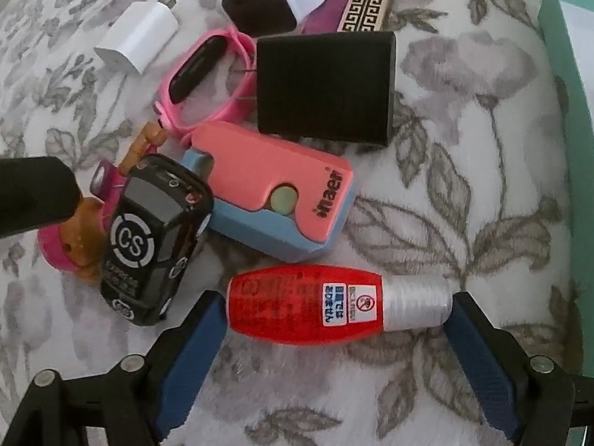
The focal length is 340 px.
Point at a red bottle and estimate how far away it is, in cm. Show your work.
Position in the image: (293, 302)
Endpoints: (339, 267), (339, 341)
Apparent size = 341 − 267 = 74 px
Actual size ≈ 2.5 cm
Depth = focal length × actual size / apparent size = 340 × 2.5 / 74 = 11.5 cm
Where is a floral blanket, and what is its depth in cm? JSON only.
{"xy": [373, 434], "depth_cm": 10.7}
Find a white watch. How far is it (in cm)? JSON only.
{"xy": [272, 3], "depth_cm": 14.7}
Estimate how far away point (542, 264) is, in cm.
11.7
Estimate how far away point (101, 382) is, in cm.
6.5
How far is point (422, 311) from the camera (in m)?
0.107
